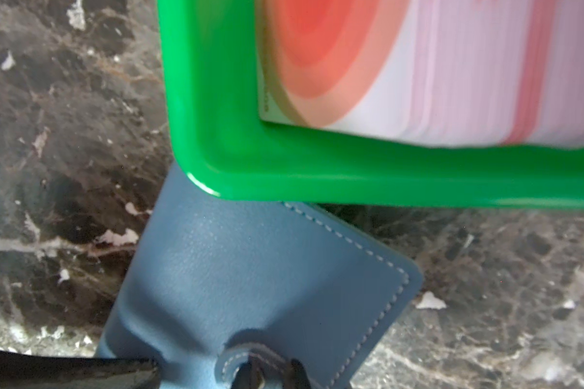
Vertically, in the tool's frame, how far is it from the tool tip's line to the bright green plastic tray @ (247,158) in cm? Answer in a sentence.
Answer: To line the gripper up with the bright green plastic tray in its own frame, it must move 6.4 cm up.
how far is the bright green plastic tray off the gripper centerline, left or right in cm? Answer in a sentence.
Answer: The left/right displacement of the bright green plastic tray relative to the tool tip is 0.5 cm left.
